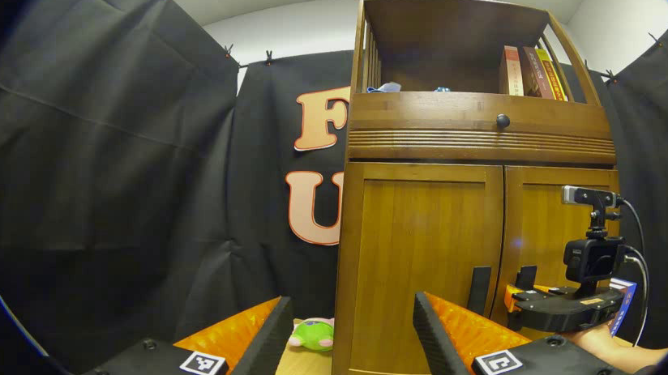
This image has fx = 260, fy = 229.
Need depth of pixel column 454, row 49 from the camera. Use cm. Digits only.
71.2
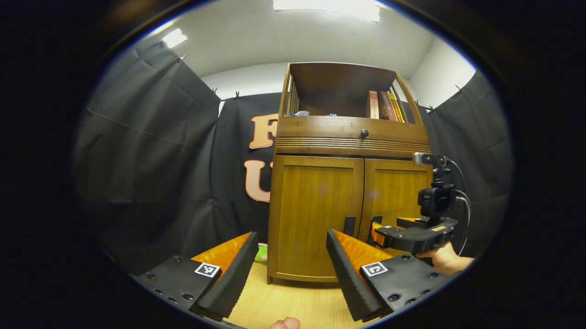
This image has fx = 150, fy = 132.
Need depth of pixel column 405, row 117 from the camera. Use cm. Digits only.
49.8
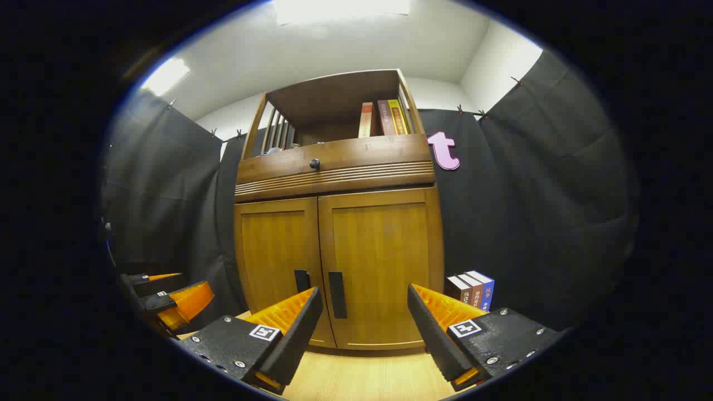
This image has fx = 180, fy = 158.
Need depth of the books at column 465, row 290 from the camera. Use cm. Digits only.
41.4
